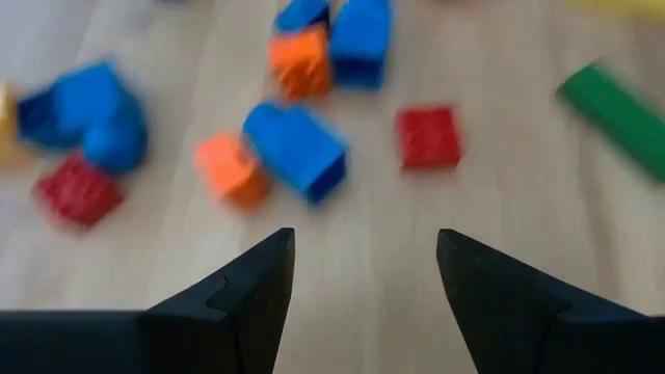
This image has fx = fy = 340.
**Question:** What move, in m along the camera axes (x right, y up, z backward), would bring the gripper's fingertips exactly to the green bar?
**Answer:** 0.146, 0.060, -0.072

